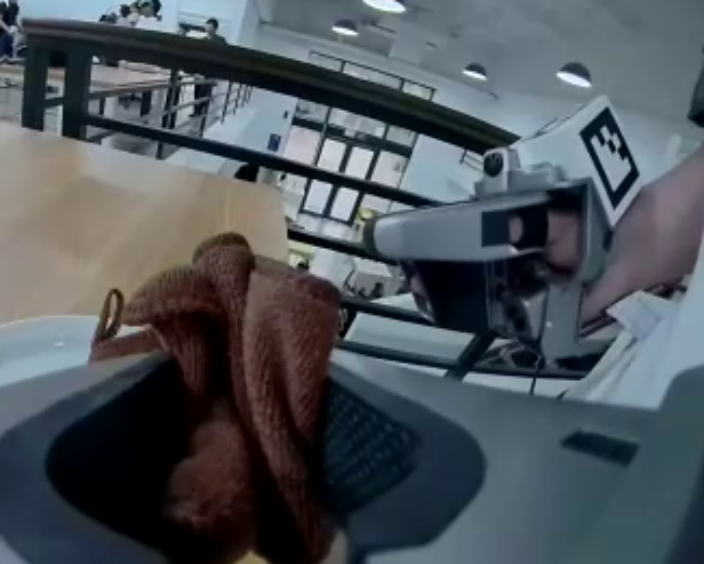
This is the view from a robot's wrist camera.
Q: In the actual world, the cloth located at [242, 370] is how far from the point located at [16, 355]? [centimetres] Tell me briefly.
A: Roughly 22.1 centimetres.
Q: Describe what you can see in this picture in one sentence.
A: A reddish-brown cloth is held up close in front of a wooden table, while a hand holds a gripper-like device with a black-and-white square marker beside dark railings in a large indoor space.
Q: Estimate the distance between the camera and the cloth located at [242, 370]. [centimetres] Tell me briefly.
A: Depth: 8.9 centimetres.
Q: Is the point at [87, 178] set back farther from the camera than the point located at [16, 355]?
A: Yes
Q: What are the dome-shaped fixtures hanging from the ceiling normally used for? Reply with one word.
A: Lighting
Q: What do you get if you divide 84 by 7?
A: Twelve
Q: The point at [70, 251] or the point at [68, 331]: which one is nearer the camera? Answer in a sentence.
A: Pretty sure it's the point at [68, 331].
